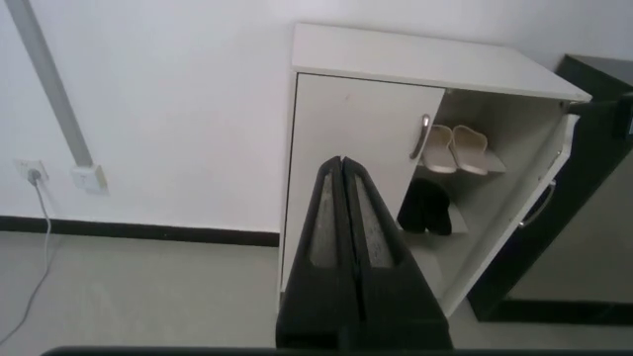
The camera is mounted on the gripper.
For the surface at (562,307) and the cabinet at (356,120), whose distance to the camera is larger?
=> The surface at (562,307).
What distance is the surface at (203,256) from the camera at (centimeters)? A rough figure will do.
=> 101 cm.
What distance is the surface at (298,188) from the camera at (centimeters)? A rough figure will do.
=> 59 cm.
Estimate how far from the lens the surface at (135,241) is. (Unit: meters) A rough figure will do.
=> 1.02 m.
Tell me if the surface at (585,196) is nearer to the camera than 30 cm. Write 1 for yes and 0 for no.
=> 0
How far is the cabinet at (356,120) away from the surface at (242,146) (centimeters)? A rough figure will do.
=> 42 cm.
